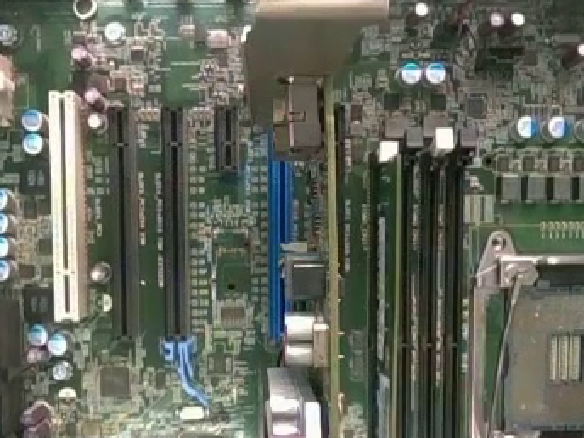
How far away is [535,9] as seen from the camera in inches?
10.75

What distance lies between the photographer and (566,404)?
27.1cm

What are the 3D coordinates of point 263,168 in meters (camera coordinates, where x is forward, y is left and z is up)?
(0.266, 0.011, 0.019)

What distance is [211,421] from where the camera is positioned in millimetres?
262

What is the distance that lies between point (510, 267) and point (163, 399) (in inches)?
5.81

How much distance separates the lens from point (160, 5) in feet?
0.870

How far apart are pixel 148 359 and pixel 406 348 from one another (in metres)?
0.103

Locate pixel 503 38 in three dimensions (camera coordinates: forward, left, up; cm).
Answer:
(27.2, -8.3, 7.0)

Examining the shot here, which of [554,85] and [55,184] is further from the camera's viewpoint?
[554,85]

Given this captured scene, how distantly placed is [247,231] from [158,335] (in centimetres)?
5.4

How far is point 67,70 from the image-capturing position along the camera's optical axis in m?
0.262

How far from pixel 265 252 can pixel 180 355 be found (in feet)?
0.172

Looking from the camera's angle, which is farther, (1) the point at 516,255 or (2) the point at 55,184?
(1) the point at 516,255

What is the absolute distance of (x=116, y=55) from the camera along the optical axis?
263 millimetres

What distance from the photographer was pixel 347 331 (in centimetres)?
26.6

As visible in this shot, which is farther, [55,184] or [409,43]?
[409,43]

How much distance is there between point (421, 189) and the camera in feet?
0.878

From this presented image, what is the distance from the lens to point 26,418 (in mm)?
247

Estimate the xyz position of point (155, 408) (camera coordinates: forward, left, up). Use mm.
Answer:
(261, 55, -76)

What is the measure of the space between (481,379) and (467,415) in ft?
0.051

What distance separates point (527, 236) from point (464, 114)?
55mm
